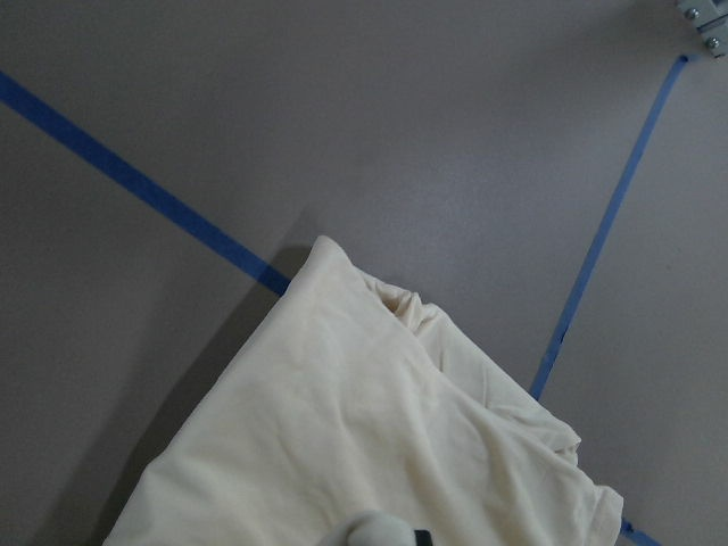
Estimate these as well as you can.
**Question:** Point x=251, y=92 or point x=448, y=96: which one is farther away from the camera?
**Answer:** point x=448, y=96

**Question:** what is distance of point x=473, y=250 to the camera
I need it in cm. Just the number.
**Answer:** 32.5

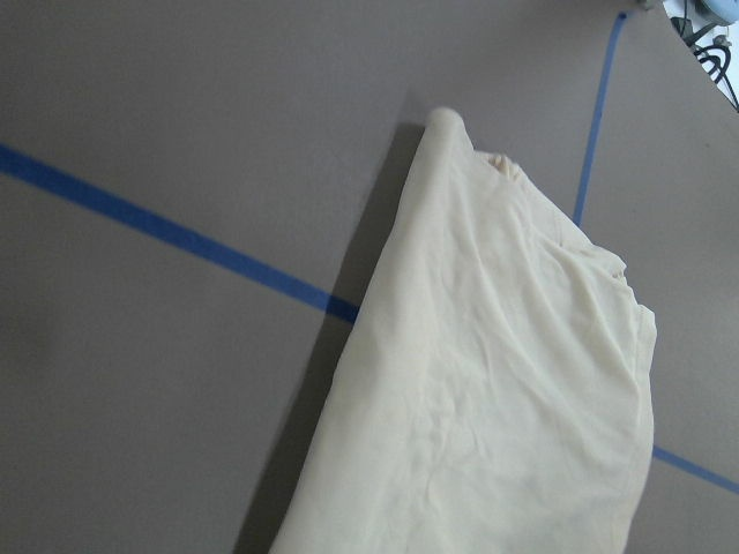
**Question:** Point x=14, y=439 or point x=277, y=342: which one is farther away from the camera?
**Answer:** point x=277, y=342

**Question:** what is distance of point x=164, y=339 to the camera
I need it in cm. Just the number.
**Answer:** 22.6

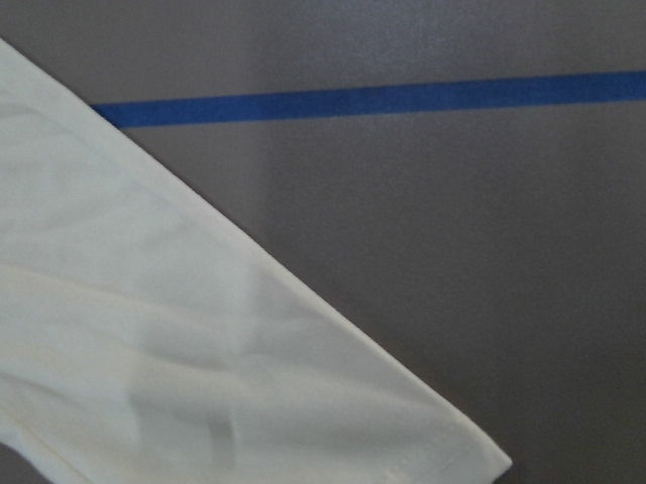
**Question:** Point x=48, y=232 or point x=408, y=381: which one is farther away from the camera?
**Answer:** point x=48, y=232

**Question:** what is distance of point x=584, y=460 to the camera
I need it in cm. Just the number.
**Answer:** 14.2

